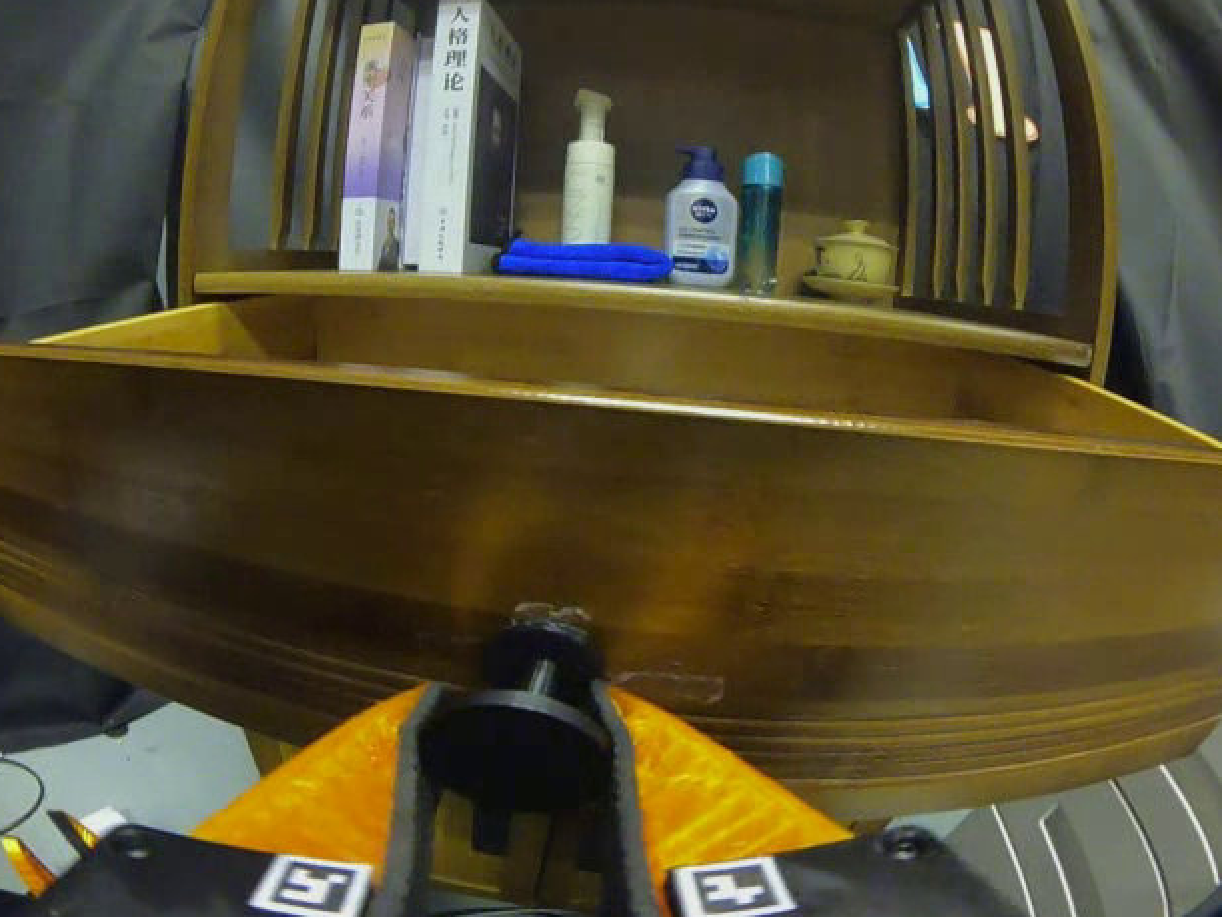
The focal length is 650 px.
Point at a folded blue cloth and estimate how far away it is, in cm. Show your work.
Pixel: (584, 252)
Edge pixels: (498, 256), (672, 266)
Size in the image = √((672 - 498)² + (266 - 256)²) = 174 px
Real size ≈ 13.1 cm
Distance = focal length · real size / size in the image = 650 · 13.1 / 174 = 48.9 cm
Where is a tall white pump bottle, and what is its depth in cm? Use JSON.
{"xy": [590, 164], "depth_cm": 50.6}
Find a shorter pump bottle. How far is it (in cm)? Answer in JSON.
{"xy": [701, 220], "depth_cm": 49.4}
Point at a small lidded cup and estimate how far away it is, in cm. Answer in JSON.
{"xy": [851, 258], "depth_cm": 49.5}
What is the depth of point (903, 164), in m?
0.535
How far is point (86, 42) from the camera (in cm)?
60.7
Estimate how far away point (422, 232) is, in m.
0.450
